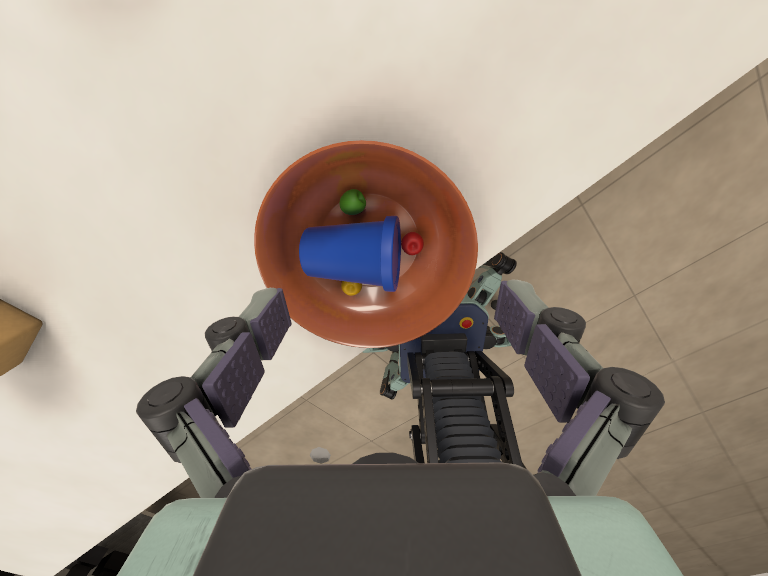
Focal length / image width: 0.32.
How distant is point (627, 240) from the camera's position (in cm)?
109.7

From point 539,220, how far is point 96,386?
60.0cm

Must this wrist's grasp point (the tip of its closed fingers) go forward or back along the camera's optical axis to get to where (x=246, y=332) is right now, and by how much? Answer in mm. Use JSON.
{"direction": "back", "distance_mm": 34}

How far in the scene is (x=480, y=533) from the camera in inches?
0.90

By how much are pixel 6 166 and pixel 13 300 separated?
16.8 centimetres

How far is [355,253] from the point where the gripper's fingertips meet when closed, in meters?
0.086

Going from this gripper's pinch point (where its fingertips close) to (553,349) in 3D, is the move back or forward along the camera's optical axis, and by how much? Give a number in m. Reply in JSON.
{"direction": "back", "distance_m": 0.048}

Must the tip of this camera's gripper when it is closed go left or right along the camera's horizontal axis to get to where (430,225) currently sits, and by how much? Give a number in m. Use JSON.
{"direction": "right", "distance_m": 0.039}

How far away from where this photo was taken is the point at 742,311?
125.8 cm

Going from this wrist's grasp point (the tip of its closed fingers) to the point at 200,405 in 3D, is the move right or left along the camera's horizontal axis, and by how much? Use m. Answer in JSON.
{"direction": "left", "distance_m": 0.056}

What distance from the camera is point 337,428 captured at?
1.739 metres

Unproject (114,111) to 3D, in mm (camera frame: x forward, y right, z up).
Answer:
(221, -217, 142)

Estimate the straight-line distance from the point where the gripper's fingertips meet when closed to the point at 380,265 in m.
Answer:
0.073

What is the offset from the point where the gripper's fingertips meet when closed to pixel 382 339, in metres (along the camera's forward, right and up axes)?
(0.131, -0.005, -0.044)

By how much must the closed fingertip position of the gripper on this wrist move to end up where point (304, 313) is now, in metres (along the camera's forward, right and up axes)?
(0.121, -0.079, -0.017)

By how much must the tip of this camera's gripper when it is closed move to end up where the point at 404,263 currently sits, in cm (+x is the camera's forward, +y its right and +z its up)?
(13.6, 1.7, 3.2)

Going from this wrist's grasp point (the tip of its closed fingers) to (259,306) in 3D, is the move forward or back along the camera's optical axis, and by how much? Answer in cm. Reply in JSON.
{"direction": "back", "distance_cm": 2.0}

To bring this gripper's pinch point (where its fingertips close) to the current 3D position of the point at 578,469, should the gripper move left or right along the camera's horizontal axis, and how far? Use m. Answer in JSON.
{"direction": "right", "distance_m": 0.040}

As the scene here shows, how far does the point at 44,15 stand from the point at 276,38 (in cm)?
16.2

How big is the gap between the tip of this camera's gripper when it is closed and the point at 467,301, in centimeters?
83.5
